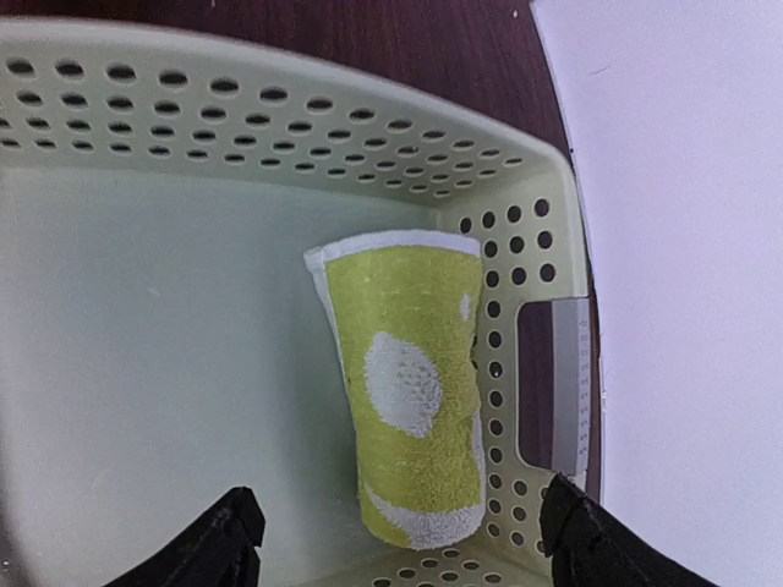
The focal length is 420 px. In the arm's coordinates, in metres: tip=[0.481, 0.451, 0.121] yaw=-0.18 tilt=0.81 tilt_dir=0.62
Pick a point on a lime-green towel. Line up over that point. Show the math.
Lime-green towel: pixel (398, 290)
Where the gripper would land: (276, 442)
Error right in the picture ~ 0.028 m
Error up in the picture ~ 0.062 m
Picture right, in the arm's axes = (cos(yaw), sin(yaw)) = (cos(-0.18), sin(-0.18)) = (0.984, -0.179)
Picture up, in the arm's axes = (-sin(yaw), cos(yaw)) = (0.179, 0.984)
Move = error right * picture right + error up * picture up = 0.028 * (0.984, -0.179) + 0.062 * (0.179, 0.984) = (0.039, 0.056) m
Goal = tip + move = (0.481, 0.451) + (0.039, 0.056) = (0.520, 0.507) m
Length of the move = sqrt(0.039**2 + 0.056**2) = 0.068 m
Lined up before moving (within 0.02 m)? 0.068 >= 0.02, so no
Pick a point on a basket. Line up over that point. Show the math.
Basket: pixel (175, 170)
Where the gripper would land: (276, 442)
Error right in the picture ~ -0.049 m
Error up in the picture ~ 0.110 m
Picture right, in the arm's axes = (cos(yaw), sin(yaw)) = (cos(-0.18), sin(-0.18)) = (0.984, -0.179)
Picture up, in the arm's axes = (-sin(yaw), cos(yaw)) = (0.179, 0.984)
Move = error right * picture right + error up * picture up = -0.049 * (0.984, -0.179) + 0.110 * (0.179, 0.984) = (-0.029, 0.117) m
Goal = tip + move = (0.481, 0.451) + (-0.029, 0.117) = (0.452, 0.568) m
Length of the move = sqrt((-0.029)**2 + 0.117**2) = 0.121 m
Lined up before moving (within 0.02 m)? 0.121 >= 0.02, so no
